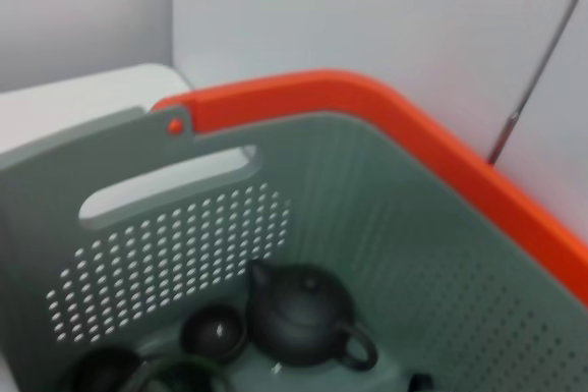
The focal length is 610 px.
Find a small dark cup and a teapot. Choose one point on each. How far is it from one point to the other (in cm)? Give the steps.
Small dark cup: at (215, 330), depth ≈ 44.5 cm
Teapot: at (303, 315), depth ≈ 44.9 cm
Gap across the image ≈ 6.4 cm
Depth gap = 44.9 − 44.5 = 0.4 cm
Total distance = √(gap across the image² + depth gap²) = √(6.4² + 0.4²) = 6.4 cm
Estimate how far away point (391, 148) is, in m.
0.41
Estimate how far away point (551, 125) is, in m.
0.35
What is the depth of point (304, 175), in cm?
43.5
